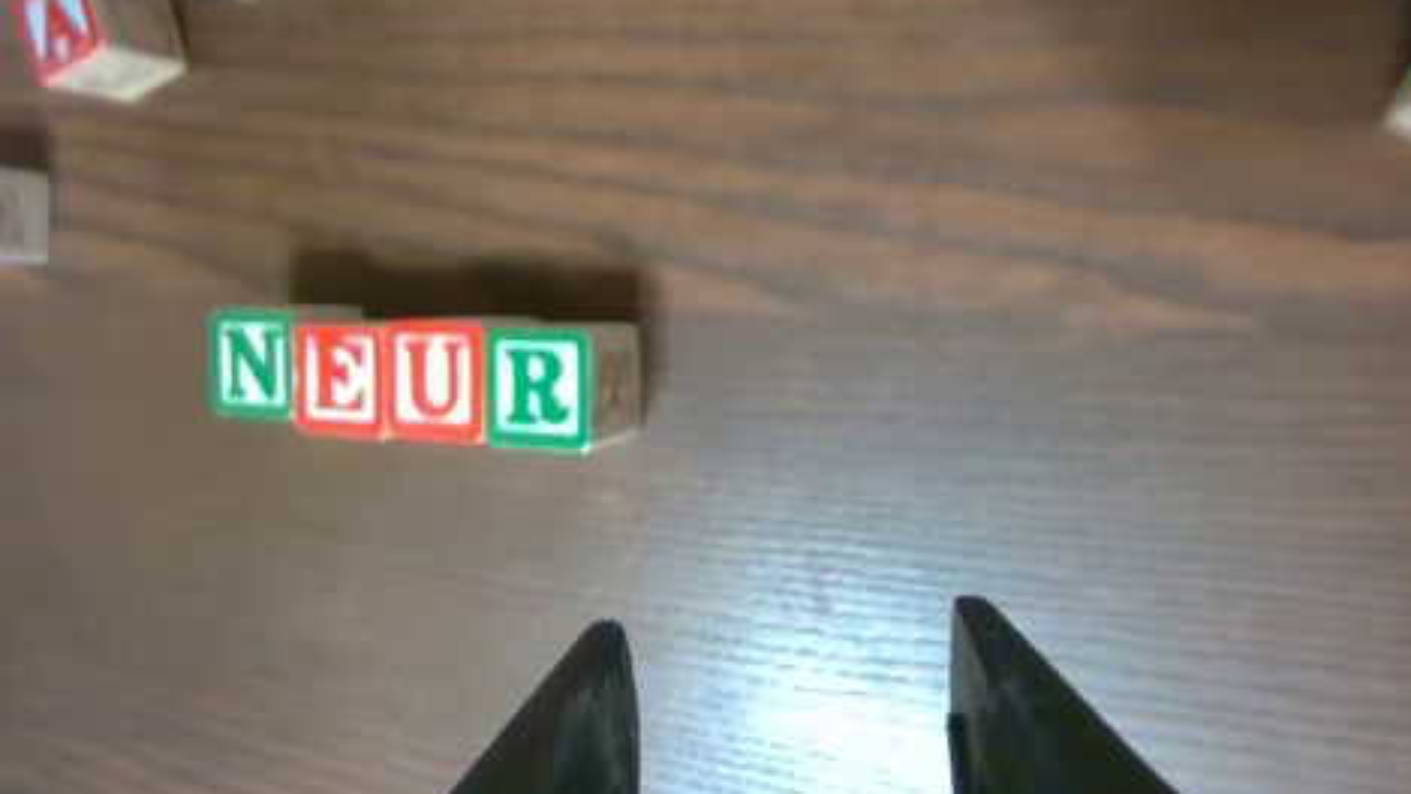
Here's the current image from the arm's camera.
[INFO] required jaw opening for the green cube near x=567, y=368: 4 cm
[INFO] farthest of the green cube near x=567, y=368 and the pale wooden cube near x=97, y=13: the pale wooden cube
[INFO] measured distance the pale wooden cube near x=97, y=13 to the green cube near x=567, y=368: 18 cm
